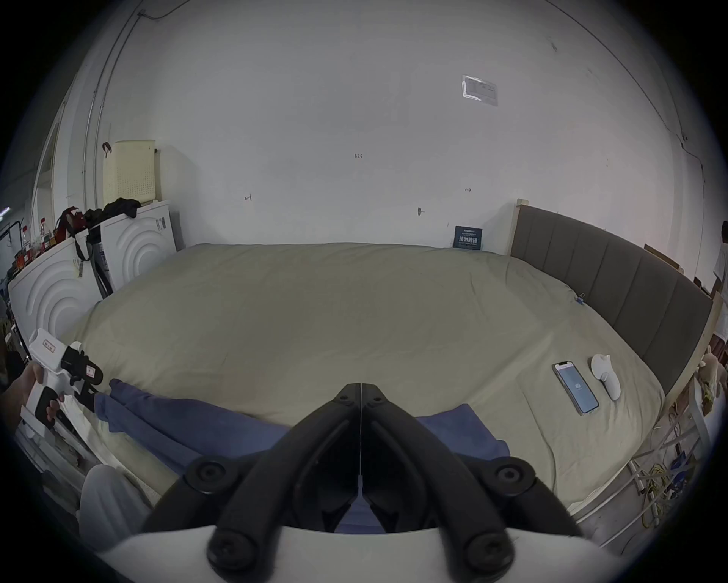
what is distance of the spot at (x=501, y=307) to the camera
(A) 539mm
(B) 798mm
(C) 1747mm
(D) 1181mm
(A)
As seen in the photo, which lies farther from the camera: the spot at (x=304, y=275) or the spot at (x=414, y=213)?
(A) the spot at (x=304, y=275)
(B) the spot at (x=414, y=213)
(B)
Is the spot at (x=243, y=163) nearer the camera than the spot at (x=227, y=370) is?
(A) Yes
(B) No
(B)
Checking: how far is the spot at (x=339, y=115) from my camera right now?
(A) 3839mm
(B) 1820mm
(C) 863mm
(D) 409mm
(C)
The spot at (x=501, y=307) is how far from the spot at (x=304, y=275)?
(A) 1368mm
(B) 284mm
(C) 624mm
(C)
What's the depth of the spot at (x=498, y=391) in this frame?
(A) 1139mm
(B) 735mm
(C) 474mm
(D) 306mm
(D)
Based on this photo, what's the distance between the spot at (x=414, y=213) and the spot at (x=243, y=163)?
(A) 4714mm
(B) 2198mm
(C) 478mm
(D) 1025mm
(D)
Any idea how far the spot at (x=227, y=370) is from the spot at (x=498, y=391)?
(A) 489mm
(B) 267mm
(A)
